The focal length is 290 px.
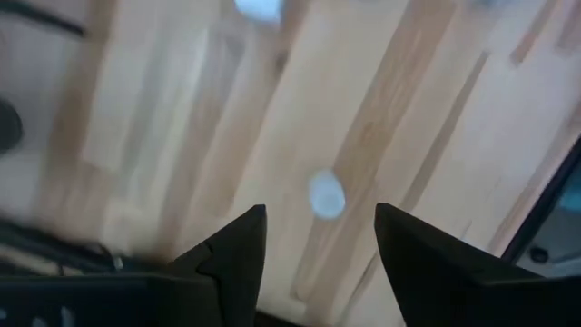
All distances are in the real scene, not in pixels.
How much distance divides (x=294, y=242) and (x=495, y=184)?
0.774 feet

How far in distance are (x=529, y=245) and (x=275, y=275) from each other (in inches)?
11.87

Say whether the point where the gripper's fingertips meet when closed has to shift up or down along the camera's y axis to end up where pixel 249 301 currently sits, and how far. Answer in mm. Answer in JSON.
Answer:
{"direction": "down", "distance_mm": 18}

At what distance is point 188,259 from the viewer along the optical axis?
0.213ft

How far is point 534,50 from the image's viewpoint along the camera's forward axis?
29.4cm

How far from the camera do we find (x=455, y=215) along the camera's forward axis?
1.103 ft

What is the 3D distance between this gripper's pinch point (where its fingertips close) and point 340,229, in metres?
0.241

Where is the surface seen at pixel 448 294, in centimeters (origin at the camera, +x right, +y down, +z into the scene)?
(3.4, 2.8, 6.4)

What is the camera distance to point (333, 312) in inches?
14.46

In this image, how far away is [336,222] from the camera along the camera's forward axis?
13.33 inches

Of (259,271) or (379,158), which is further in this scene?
(379,158)

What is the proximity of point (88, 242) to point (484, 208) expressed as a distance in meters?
0.463

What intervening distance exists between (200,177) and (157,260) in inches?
4.67

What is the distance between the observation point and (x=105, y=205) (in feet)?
1.096

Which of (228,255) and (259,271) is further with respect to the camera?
(259,271)

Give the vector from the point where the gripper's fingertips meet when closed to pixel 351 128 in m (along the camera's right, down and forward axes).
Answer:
(0.052, -0.060, 0.203)

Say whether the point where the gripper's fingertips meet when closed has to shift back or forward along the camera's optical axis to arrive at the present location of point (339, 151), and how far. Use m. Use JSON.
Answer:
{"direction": "forward", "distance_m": 0.209}

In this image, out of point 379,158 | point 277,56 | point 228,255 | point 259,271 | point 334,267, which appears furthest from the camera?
point 334,267

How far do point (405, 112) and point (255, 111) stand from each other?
158mm

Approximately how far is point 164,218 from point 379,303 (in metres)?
0.279

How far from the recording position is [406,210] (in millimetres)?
335

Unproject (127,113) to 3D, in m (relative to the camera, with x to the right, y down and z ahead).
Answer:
(-0.176, -0.057, 0.309)

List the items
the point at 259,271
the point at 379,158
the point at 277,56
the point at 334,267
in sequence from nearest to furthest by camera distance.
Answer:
1. the point at 259,271
2. the point at 277,56
3. the point at 379,158
4. the point at 334,267

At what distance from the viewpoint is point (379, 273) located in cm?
35.4

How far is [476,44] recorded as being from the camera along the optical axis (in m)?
0.293

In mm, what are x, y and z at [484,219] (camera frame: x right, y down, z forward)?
(221, 61, 337)

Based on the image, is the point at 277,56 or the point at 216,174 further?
the point at 216,174
